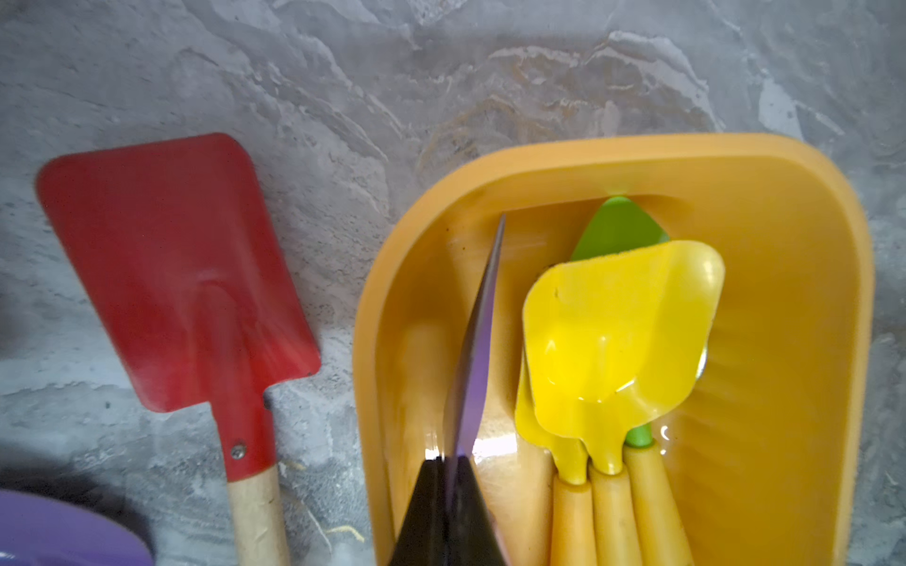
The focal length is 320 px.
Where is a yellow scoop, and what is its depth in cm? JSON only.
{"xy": [618, 315], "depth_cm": 13.0}
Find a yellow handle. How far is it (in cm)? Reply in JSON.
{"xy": [662, 533], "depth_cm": 14.4}
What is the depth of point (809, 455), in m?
0.114
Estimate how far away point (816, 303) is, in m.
0.105
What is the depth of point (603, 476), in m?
0.146
